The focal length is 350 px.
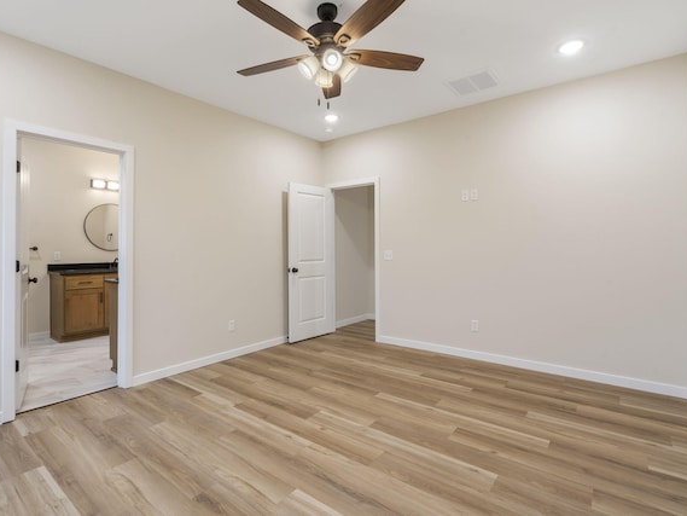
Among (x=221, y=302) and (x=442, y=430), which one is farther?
(x=221, y=302)

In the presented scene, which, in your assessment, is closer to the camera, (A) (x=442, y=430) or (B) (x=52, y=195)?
(A) (x=442, y=430)

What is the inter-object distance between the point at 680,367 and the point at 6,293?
17.1ft

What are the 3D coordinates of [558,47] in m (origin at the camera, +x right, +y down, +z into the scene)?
(1.68, -1.64, 2.82)

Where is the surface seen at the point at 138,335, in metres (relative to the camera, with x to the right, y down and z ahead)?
(-1.89, 0.71, 3.20)

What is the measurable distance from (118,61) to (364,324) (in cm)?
457

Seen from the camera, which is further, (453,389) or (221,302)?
(221,302)

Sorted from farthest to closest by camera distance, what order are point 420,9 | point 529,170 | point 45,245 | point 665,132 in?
1. point 45,245
2. point 529,170
3. point 665,132
4. point 420,9

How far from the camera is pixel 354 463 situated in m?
2.03

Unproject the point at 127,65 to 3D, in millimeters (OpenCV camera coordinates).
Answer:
(-1852, -1643, 2985)

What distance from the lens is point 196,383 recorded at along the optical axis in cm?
324

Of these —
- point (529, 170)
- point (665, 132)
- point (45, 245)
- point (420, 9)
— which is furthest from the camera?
point (45, 245)

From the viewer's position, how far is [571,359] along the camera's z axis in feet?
11.2

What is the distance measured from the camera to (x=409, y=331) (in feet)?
14.7

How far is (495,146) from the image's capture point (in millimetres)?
3820

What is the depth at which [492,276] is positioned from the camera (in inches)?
152

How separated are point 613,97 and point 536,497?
3.28 metres

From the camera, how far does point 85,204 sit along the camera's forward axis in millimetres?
5280

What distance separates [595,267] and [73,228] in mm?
6604

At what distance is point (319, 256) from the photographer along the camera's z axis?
16.4 feet

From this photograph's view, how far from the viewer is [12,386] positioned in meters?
2.49

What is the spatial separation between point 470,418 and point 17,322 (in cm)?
340

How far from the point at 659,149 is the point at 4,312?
525 centimetres
